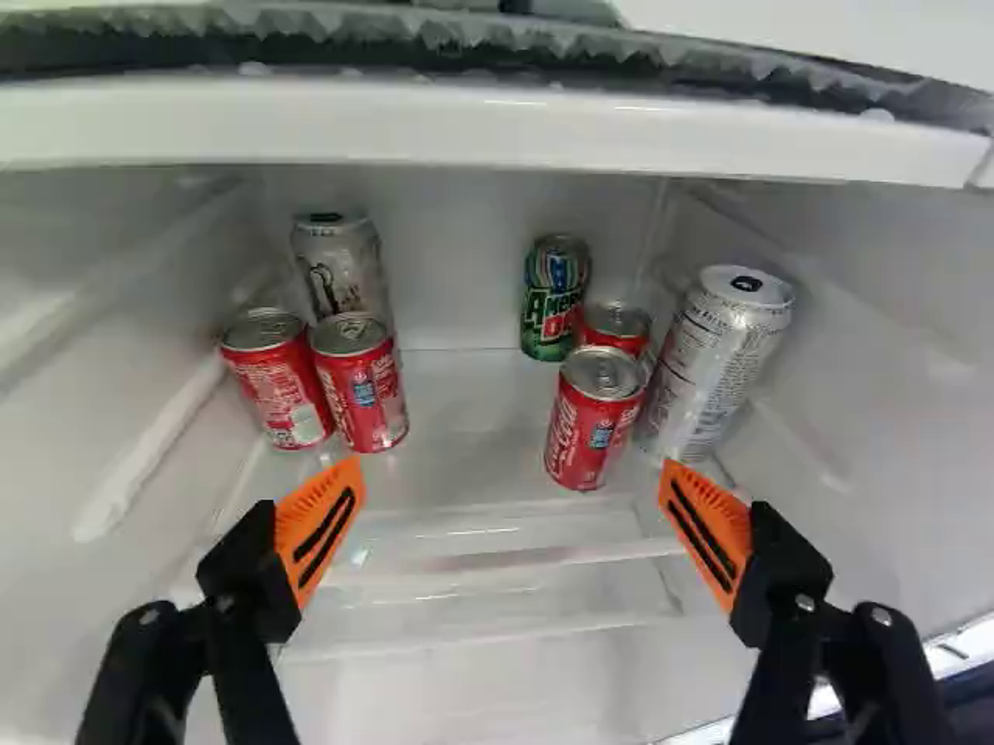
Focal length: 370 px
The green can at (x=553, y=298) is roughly 6.0 centimetres across.
